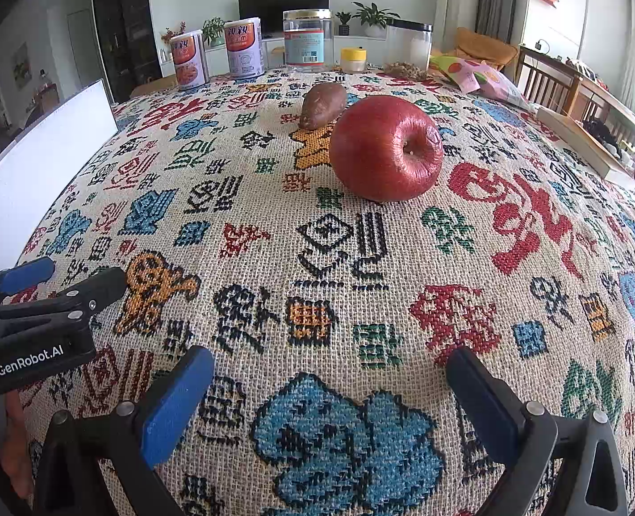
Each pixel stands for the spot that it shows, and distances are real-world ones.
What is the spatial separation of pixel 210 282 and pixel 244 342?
0.039 meters

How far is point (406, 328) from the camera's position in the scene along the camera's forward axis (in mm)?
114

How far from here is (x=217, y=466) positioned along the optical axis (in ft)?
0.257

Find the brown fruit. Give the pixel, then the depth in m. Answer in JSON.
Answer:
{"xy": [323, 104], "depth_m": 0.224}

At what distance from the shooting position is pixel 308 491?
73 mm

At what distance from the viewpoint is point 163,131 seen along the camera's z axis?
0.282m

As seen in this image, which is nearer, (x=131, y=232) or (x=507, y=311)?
(x=507, y=311)

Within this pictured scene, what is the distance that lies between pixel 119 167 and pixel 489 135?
0.420 m

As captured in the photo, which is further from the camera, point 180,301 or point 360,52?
point 360,52

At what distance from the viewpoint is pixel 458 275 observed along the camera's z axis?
13.2 cm

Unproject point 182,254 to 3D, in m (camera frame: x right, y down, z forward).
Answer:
(-0.079, -0.003, 0.147)

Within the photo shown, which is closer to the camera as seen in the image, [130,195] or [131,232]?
[131,232]

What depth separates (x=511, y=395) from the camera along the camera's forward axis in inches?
2.43

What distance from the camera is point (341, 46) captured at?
204.6 centimetres

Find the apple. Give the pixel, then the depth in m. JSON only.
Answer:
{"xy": [386, 147], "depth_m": 0.129}

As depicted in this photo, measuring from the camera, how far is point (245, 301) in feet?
0.417

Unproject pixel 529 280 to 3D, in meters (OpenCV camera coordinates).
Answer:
(0.126, 0.012, 0.128)

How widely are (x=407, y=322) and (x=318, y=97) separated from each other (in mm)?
213

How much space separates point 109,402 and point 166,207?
0.138m
